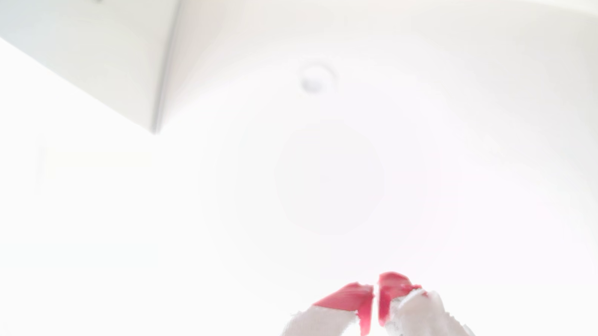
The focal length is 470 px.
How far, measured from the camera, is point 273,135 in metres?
0.853

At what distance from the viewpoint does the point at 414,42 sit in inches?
32.80

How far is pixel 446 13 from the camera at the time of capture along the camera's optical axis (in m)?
0.832

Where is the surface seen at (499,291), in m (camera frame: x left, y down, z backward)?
(-0.355, 0.219, -0.741)

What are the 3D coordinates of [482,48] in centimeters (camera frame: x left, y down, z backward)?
(-34.8, -23.7, -81.0)

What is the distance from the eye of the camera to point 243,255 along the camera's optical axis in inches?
32.94

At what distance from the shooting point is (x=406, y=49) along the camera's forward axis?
32.82 inches

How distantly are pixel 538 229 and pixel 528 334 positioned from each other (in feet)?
0.659

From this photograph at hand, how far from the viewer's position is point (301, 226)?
0.824 m

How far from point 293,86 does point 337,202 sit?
0.234 m

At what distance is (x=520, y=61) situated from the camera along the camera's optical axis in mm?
794

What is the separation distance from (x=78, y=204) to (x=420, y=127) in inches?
28.74

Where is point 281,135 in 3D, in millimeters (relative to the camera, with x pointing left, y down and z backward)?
(33, -60, -851)

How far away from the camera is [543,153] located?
76.0cm

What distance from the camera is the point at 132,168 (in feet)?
2.948

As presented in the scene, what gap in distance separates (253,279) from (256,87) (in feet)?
1.181

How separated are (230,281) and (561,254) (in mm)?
624

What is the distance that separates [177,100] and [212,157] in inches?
5.68
